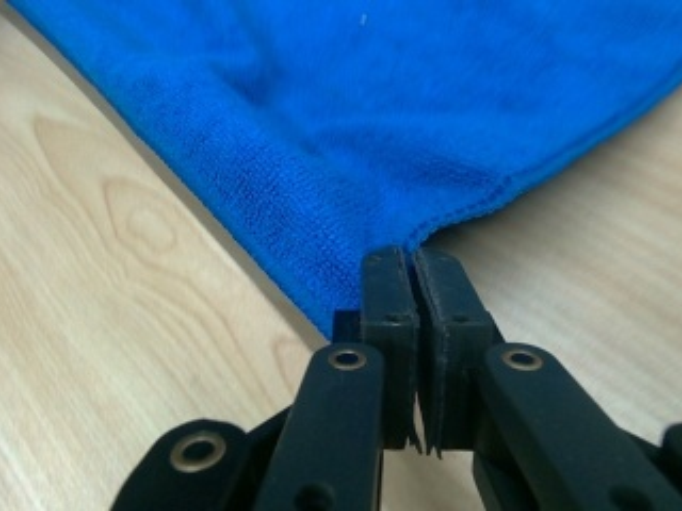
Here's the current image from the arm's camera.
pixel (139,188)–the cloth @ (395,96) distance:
102 millimeters.
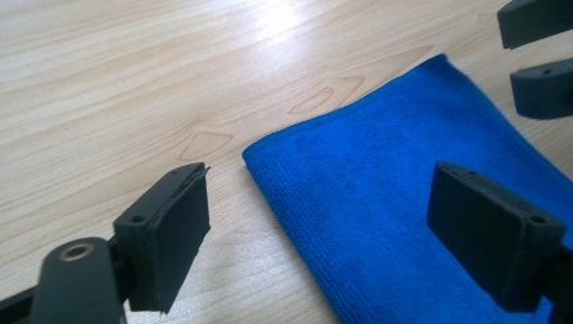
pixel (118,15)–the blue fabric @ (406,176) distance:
222 millimeters.
